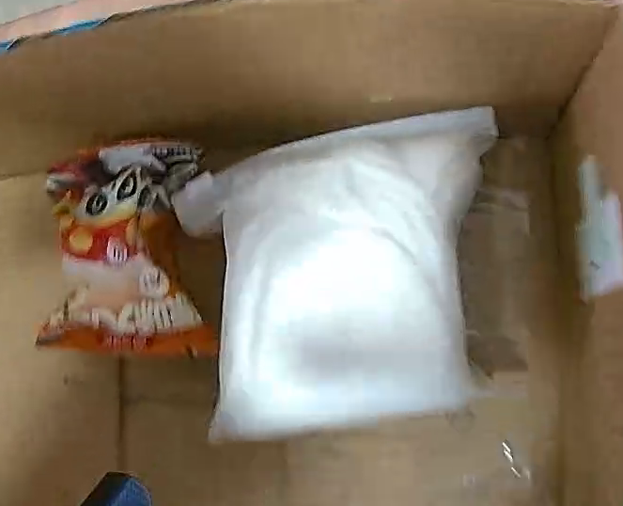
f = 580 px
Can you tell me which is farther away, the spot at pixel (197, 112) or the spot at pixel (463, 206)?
The spot at pixel (197, 112).
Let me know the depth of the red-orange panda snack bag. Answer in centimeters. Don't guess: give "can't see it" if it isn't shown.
22.4 centimeters.
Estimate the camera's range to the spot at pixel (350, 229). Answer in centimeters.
19.0 centimeters.
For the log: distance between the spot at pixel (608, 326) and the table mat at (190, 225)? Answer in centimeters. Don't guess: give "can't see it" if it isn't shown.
can't see it
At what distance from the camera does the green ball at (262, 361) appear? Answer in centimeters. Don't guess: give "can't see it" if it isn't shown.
can't see it
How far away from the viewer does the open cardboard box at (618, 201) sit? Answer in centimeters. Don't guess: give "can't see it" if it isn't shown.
15.9 centimeters.
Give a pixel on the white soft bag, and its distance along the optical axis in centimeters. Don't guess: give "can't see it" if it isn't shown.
(341, 276), 18.8 centimeters
